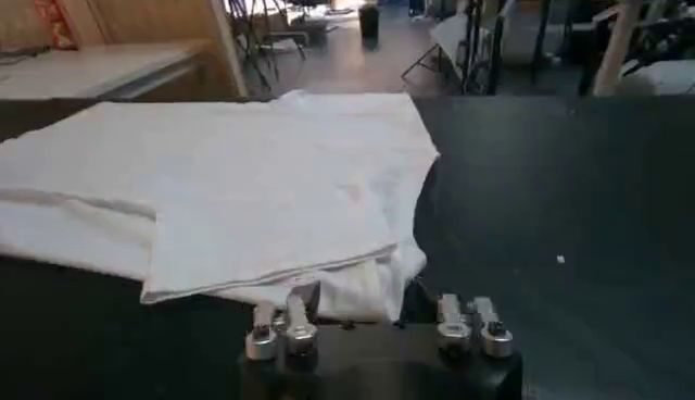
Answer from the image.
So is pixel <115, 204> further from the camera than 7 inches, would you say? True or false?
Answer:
True
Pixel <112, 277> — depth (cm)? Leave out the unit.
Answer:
27.5
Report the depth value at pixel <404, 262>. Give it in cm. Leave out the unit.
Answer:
23.9
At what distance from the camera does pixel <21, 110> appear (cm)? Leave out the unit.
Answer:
67.4
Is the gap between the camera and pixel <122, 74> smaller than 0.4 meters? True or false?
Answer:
False
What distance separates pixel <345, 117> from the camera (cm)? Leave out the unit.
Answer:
47.7
